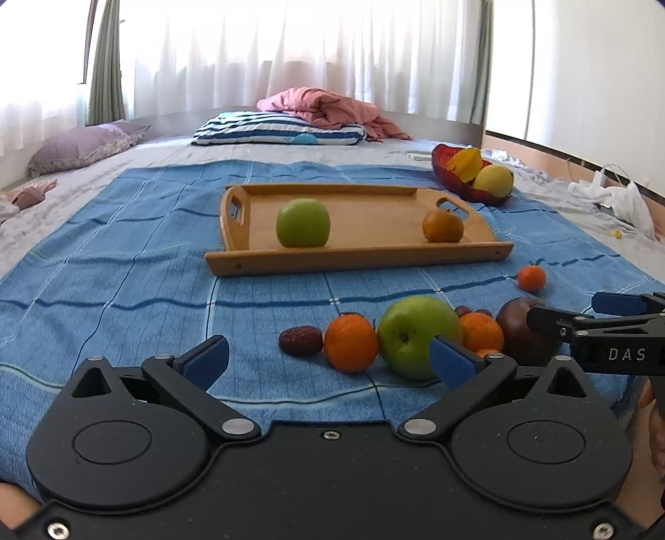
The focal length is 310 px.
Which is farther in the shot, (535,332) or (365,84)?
(365,84)

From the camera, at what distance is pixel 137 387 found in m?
0.076

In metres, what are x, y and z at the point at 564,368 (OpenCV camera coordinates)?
(0.072, 0.033, 0.072)

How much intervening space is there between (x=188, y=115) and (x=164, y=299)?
161.7 centimetres

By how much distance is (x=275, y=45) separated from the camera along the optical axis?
4.547 ft

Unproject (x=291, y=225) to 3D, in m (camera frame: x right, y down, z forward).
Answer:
(-0.040, -0.036, 0.310)

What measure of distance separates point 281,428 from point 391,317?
14.4 centimetres

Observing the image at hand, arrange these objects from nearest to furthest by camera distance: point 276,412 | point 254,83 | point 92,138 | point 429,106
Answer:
point 276,412, point 92,138, point 254,83, point 429,106

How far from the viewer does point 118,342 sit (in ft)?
0.638

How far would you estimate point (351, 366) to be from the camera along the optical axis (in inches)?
7.55

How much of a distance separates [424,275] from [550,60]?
1556 mm

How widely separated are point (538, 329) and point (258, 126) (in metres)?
1.189

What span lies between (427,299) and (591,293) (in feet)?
0.937

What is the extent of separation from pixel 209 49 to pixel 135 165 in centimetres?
98.6

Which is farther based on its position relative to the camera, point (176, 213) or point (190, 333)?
point (176, 213)

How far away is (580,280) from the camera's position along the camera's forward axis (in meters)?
0.332

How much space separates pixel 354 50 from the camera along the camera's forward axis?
1.474m

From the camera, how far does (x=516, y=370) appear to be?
0.273ft

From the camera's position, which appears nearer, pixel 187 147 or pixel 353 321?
pixel 353 321

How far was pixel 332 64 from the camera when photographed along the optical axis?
1.522 metres

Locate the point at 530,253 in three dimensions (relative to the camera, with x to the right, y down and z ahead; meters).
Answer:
(0.286, -0.011, 0.381)

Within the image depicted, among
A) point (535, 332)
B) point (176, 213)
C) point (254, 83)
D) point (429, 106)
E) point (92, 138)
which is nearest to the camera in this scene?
point (535, 332)

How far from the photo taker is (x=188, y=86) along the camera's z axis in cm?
138.1
